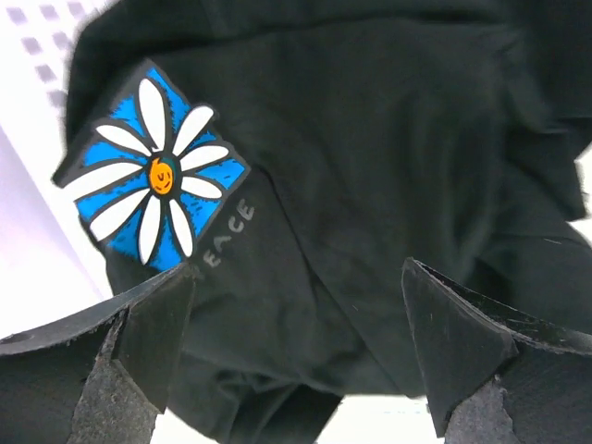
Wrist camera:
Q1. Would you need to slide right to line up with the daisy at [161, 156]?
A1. no

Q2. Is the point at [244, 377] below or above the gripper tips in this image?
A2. below

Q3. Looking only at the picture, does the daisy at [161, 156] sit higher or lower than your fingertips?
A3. higher

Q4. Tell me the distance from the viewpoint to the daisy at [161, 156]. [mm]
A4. about 172 millimeters

